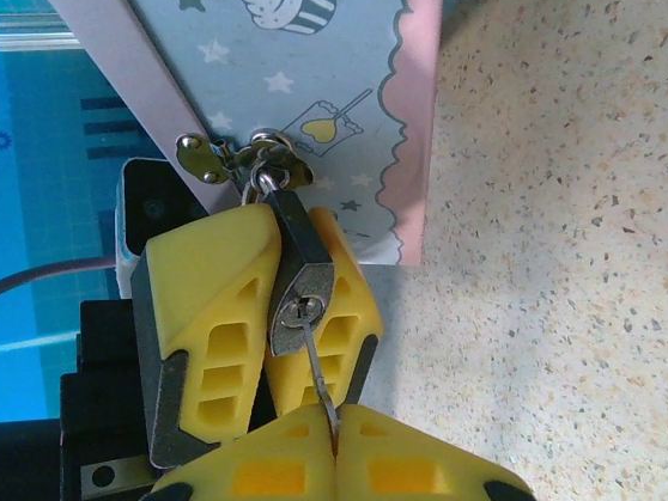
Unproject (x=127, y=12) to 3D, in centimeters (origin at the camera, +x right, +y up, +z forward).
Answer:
(-3.8, 4.4, 8.5)

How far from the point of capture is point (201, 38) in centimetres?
9.2

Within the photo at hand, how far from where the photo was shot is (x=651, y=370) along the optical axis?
0.139 m

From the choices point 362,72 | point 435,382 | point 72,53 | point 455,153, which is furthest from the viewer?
point 72,53

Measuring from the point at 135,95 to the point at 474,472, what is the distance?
9.9 cm

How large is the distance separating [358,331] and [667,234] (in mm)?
90

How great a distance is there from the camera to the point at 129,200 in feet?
0.592

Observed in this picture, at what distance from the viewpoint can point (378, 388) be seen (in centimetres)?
40.1

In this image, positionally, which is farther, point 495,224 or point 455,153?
point 455,153

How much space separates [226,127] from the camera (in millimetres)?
115

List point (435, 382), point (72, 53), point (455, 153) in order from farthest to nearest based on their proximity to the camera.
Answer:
point (72, 53) → point (435, 382) → point (455, 153)

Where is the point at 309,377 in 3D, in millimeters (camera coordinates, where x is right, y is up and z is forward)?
(-7, -34, 127)

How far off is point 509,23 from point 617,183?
7.8 centimetres

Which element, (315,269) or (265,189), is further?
(265,189)

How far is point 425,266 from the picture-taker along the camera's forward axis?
0.281 m

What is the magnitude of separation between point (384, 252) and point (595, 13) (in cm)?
9.8

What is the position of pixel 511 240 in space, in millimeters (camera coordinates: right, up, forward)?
(75, 4, 197)

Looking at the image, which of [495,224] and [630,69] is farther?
[495,224]

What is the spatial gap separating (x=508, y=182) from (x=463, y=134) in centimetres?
3.9

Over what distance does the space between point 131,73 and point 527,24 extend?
0.142 metres

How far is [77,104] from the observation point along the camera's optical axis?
78.1cm

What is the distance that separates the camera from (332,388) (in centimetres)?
13.5

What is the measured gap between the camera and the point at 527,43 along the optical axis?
0.172m
